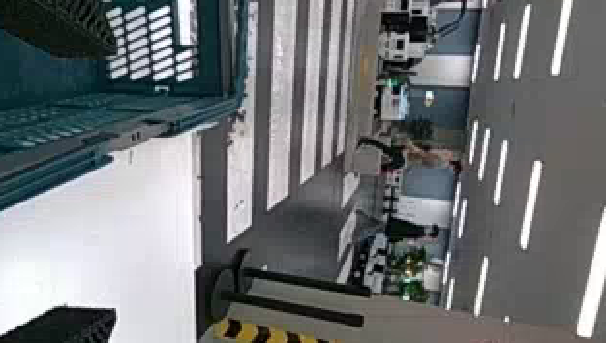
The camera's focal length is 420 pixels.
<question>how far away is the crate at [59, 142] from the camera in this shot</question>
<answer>About 21.5 cm.</answer>
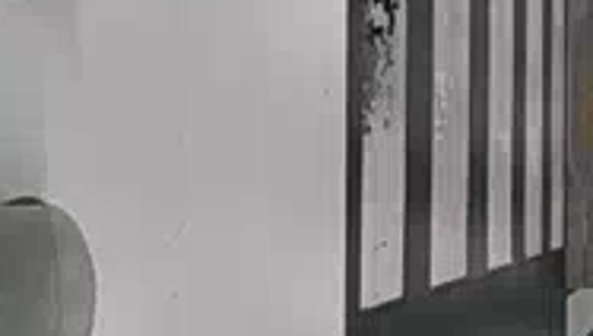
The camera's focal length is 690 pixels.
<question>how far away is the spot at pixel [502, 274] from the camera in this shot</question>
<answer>About 419.9 cm.</answer>
